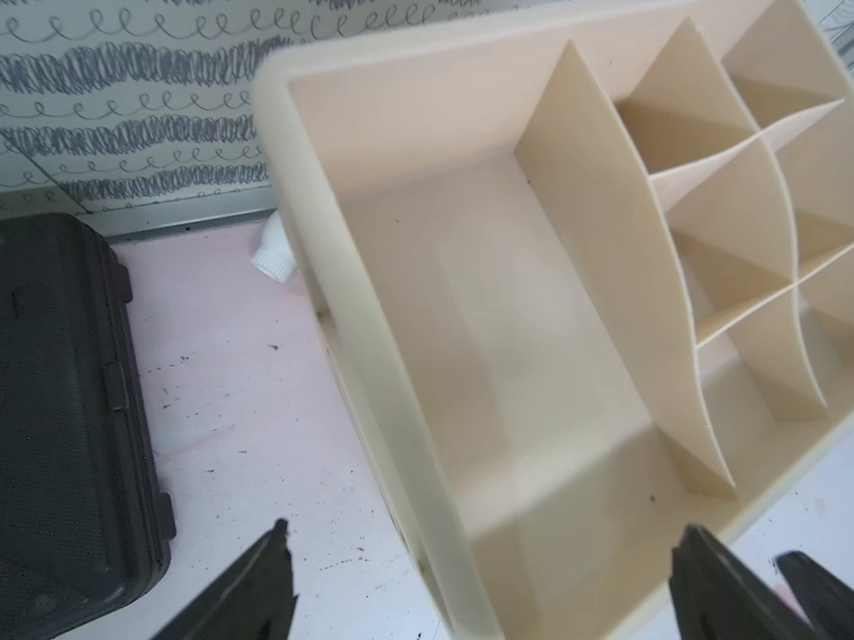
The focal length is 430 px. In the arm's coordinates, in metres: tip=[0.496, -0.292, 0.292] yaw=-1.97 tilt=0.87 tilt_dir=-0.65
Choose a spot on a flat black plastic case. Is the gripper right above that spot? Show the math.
Flat black plastic case: pixel (2, 436)
Going straight down, the gripper lands at: (484, 552)
Offset right in the picture ≈ -0.216 m
Offset up in the picture ≈ 0.037 m
Picture right, in the arm's axes = (cos(yaw), sin(yaw)) = (cos(-1.97), sin(-1.97)) = (-0.389, -0.921)
Picture up, in the arm's axes = (-sin(yaw), cos(yaw)) = (0.921, -0.389)
Move = offset right * picture right + offset up * picture up = -0.216 * (-0.389, -0.921) + 0.037 * (0.921, -0.389) = (0.118, 0.185) m
New position = tip + move = (0.496, -0.292) + (0.118, 0.185) = (0.614, -0.107) m
Distance to move = sqrt(0.118^2 + 0.185^2) = 0.219 m
Lined up (within 0.02 m)? 0.219 >= 0.02, so no
